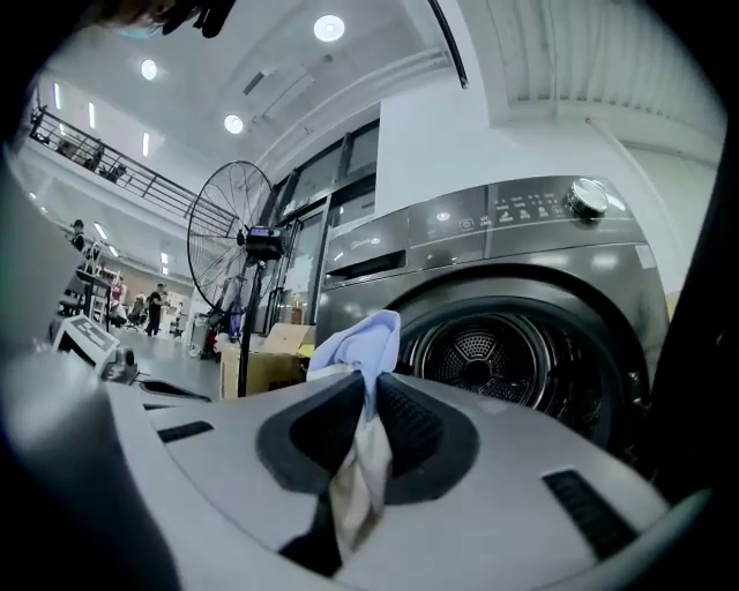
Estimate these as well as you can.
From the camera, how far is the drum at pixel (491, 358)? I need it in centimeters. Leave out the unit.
53.6
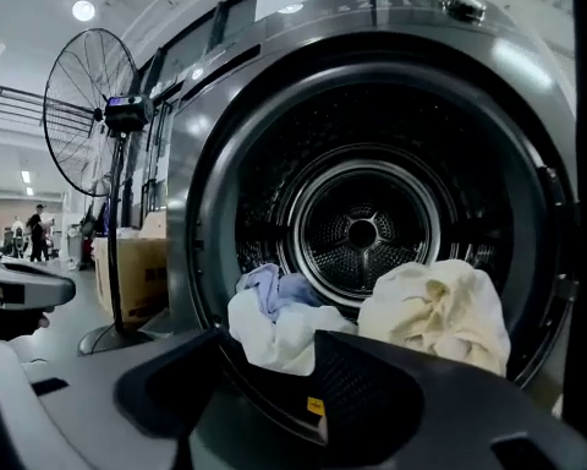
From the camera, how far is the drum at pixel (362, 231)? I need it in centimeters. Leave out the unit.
61.1
